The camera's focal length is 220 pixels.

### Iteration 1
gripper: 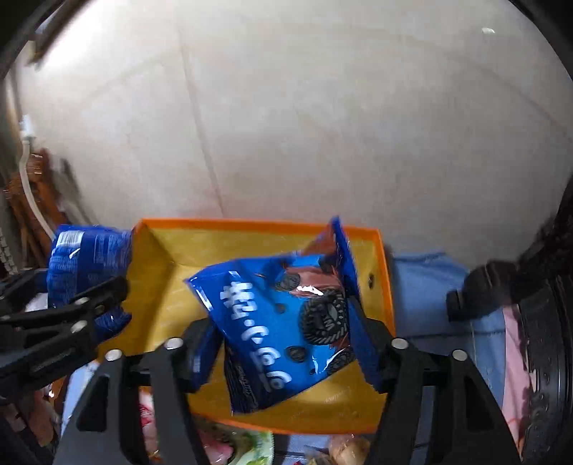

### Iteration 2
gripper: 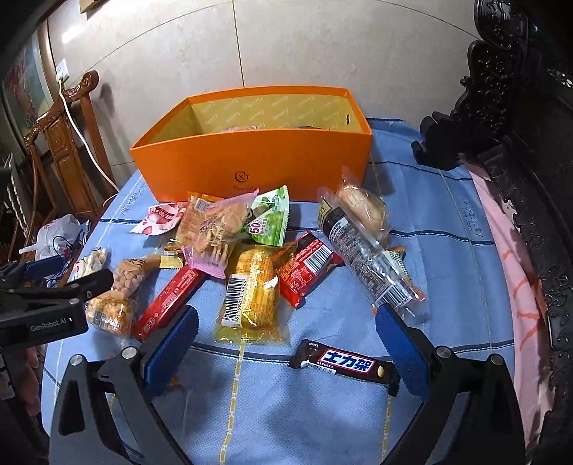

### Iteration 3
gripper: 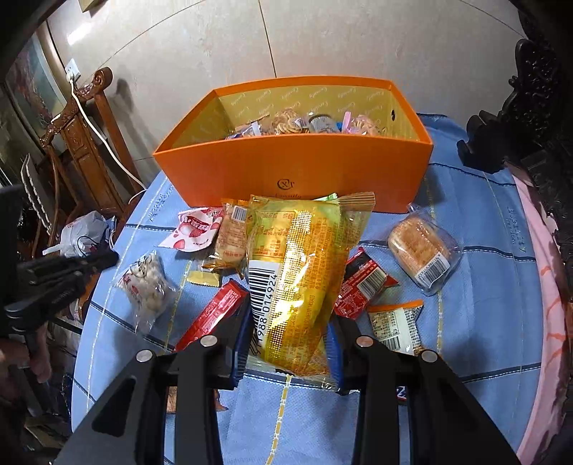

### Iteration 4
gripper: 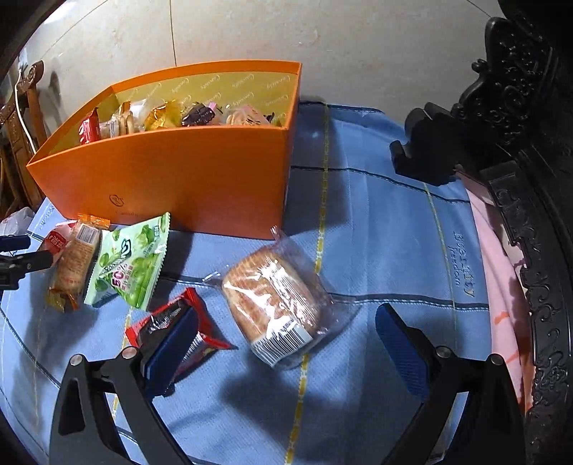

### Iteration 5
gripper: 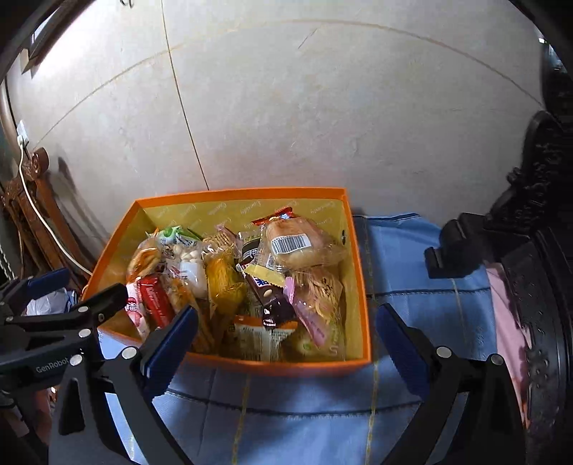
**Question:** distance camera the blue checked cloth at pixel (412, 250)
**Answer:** 332 mm or so.

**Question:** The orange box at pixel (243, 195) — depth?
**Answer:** It's roughly 294 mm from the lens.

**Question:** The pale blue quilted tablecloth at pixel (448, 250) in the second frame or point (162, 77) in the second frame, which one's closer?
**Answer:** Closer: the pale blue quilted tablecloth at pixel (448, 250) in the second frame

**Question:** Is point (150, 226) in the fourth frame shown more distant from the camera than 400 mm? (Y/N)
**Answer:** N

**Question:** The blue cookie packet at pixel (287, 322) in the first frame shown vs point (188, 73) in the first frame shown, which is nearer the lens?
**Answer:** The blue cookie packet at pixel (287, 322) in the first frame shown, by the look of it.

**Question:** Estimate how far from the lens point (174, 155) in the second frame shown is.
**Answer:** About 250 mm from the camera.

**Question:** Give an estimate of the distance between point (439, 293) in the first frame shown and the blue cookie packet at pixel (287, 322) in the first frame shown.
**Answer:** approx 317 mm

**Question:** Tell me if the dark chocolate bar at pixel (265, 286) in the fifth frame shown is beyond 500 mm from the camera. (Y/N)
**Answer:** N

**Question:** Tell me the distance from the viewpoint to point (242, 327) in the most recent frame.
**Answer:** I'd estimate 198 mm.

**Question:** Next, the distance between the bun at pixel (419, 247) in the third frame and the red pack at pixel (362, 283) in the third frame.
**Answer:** 75 mm

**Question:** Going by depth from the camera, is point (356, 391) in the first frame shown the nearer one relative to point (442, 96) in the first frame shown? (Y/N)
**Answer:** N

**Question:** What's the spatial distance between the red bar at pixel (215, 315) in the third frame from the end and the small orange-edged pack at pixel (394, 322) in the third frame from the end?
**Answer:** roughly 185 mm

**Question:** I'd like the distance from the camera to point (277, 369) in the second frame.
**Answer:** Point (277, 369) in the second frame sits about 191 mm away.

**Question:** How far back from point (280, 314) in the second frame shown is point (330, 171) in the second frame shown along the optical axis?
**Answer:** Point (330, 171) in the second frame shown sits 39 mm further back.

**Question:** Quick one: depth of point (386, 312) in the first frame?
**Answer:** About 186 mm.

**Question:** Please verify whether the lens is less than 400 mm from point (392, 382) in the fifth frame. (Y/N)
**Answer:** Y

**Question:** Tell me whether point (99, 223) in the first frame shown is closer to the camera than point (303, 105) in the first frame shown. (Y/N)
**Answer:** N

